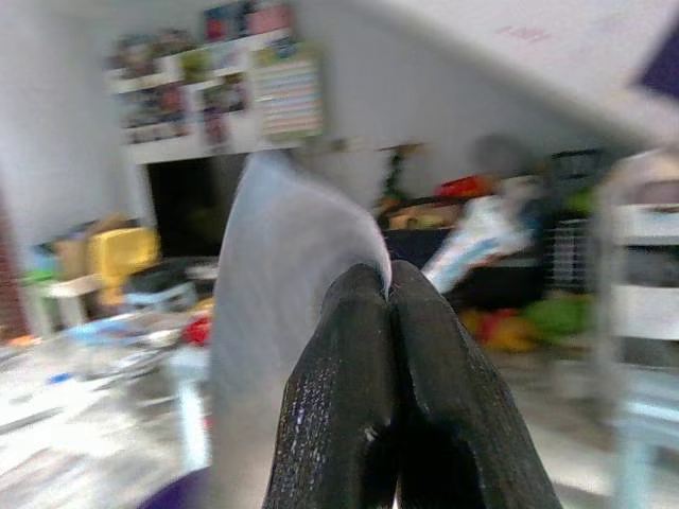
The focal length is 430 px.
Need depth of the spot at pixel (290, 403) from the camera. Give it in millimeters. Depth: 62 millimeters.
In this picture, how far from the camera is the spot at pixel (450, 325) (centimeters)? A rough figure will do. Around 7 centimeters.
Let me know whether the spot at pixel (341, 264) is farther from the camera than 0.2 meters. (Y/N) N
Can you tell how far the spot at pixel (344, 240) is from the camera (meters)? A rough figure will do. Roughly 0.10 meters.
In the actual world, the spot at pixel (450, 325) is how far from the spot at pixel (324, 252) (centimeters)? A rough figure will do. Just about 4 centimeters.
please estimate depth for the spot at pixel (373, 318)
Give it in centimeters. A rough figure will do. Depth: 7 centimeters.
